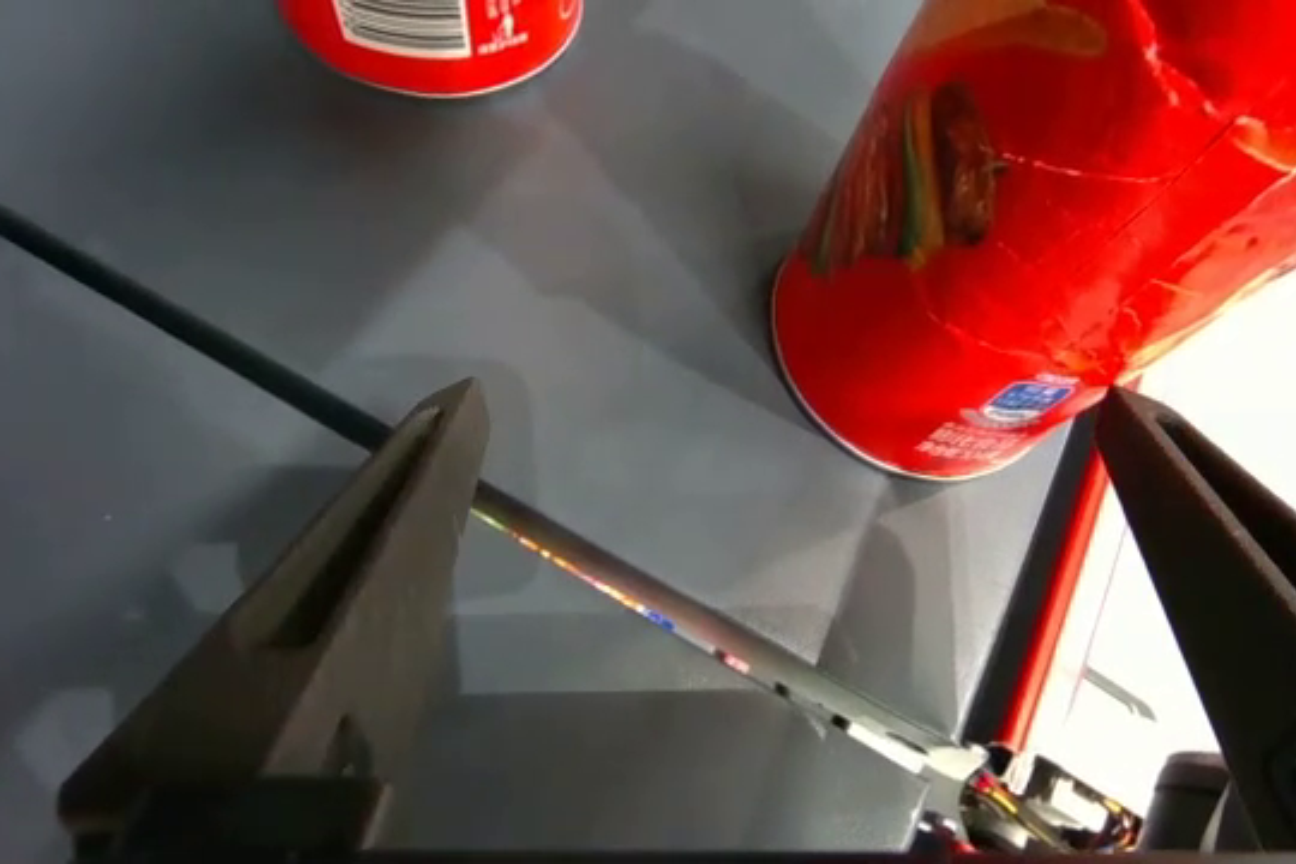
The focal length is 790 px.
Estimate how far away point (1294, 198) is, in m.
0.088
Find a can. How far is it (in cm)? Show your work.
Location: (438, 49)
Endpoints: (310, 49), (565, 49)
Size in pixels = 565 - 310 = 255 px
True size ≈ 5.3 cm
Distance = focal length · true size / size in pixels = 790 · 5.3 / 255 = 16.4 cm
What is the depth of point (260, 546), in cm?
14.0
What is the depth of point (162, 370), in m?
0.147
